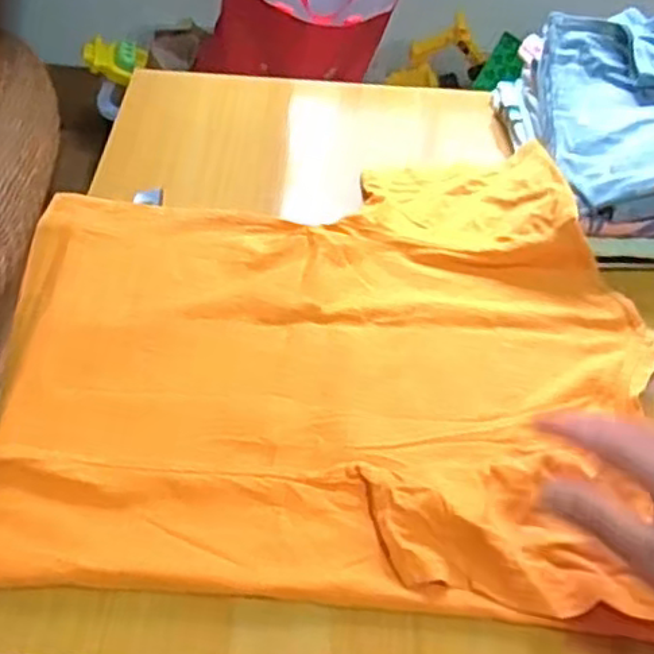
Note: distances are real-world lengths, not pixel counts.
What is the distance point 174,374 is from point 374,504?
16.5 centimetres

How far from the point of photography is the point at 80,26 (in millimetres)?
1437

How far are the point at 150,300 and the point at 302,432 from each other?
6.34 inches

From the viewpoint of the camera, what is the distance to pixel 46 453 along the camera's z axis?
481 millimetres

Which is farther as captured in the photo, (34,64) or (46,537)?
(34,64)

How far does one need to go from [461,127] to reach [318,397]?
1.345ft

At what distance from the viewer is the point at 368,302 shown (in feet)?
1.956

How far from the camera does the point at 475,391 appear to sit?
0.551 metres

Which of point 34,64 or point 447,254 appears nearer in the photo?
point 447,254

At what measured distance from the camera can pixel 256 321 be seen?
1.889ft

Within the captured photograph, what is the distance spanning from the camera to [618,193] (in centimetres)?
61.1

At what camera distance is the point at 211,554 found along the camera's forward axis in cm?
44.8

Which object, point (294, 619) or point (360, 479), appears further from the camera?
point (360, 479)

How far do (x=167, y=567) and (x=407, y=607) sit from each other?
0.136 m

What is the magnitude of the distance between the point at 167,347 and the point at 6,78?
30.82 inches

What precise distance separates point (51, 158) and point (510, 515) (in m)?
0.892

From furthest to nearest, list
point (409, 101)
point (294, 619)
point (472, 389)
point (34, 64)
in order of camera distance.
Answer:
point (34, 64)
point (409, 101)
point (472, 389)
point (294, 619)

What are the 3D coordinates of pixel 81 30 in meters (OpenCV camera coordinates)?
(-0.455, -0.550, 1.440)

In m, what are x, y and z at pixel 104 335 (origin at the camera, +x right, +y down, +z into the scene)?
(-0.157, 0.006, 0.552)

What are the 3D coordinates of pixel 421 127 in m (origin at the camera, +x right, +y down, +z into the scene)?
(0.100, -0.211, 0.820)

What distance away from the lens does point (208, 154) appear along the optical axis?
71.9 centimetres

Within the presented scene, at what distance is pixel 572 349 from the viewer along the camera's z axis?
57.5 cm

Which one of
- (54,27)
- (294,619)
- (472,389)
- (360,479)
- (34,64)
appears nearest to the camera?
(294,619)
